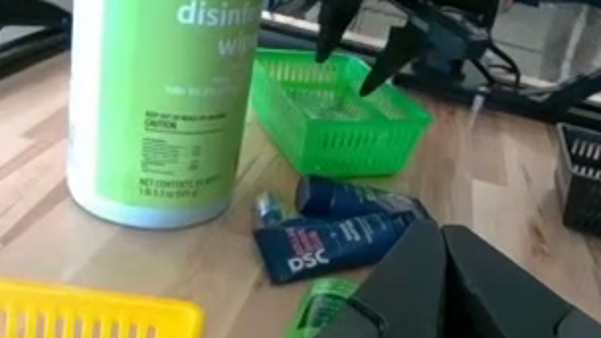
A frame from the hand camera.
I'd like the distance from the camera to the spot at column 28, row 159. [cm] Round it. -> The camera is 47 cm from the spot at column 28, row 159.
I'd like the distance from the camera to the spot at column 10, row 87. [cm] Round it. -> The camera is 57 cm from the spot at column 10, row 87.
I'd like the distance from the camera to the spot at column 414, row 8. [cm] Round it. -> The camera is 49 cm from the spot at column 414, row 8.
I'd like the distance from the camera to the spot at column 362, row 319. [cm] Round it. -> The camera is 7 cm from the spot at column 362, row 319.
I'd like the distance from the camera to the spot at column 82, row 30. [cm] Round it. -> The camera is 38 cm from the spot at column 82, row 30.
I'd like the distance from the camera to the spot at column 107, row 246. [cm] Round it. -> The camera is 40 cm from the spot at column 107, row 246.
